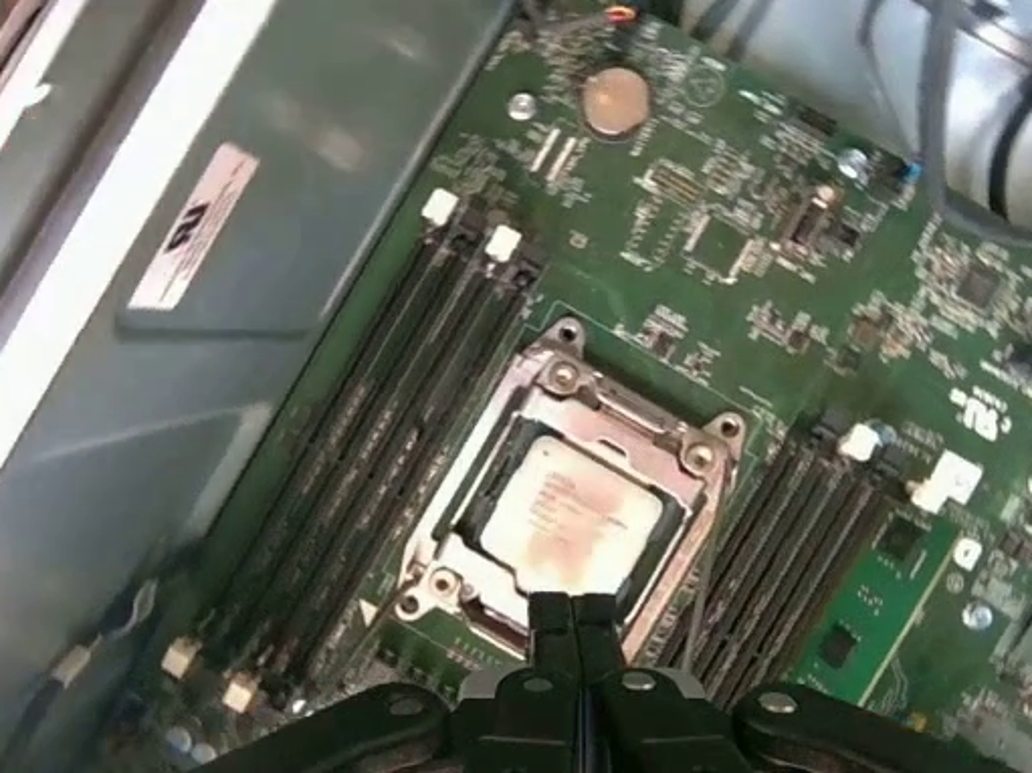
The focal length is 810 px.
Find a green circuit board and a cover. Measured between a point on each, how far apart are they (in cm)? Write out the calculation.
Green circuit board: at (730, 233), depth ≈ 24.0 cm
Cover: at (633, 410), depth ≈ 23.4 cm
Offset in the image plane ≈ 6.0 cm
Depth offset = 24.0 − 23.4 = 0.6 cm
Straight-line distance = √(offset in the image plane² + depth offset²) = √(6.0² + 0.6²) = 6.0 cm
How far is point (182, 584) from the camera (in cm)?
24.0
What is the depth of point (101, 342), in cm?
12.3
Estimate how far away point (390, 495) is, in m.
0.23
